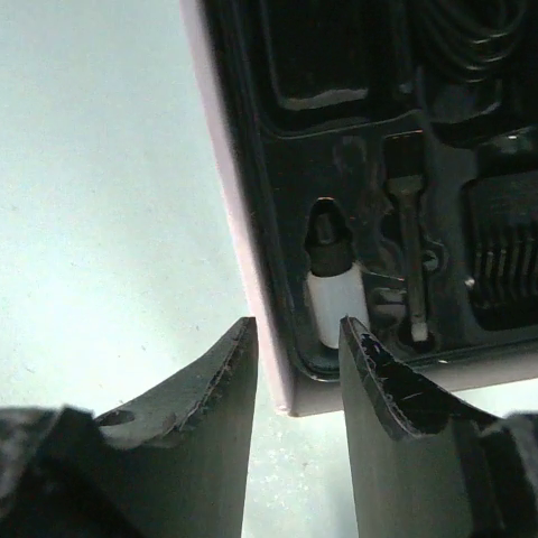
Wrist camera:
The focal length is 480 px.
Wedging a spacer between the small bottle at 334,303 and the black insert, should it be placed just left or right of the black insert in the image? left
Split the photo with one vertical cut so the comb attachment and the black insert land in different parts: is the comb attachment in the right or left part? right
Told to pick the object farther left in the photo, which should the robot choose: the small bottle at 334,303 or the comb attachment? the small bottle
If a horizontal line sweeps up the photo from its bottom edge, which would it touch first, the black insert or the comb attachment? the comb attachment
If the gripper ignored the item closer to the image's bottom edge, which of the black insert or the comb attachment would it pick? the black insert
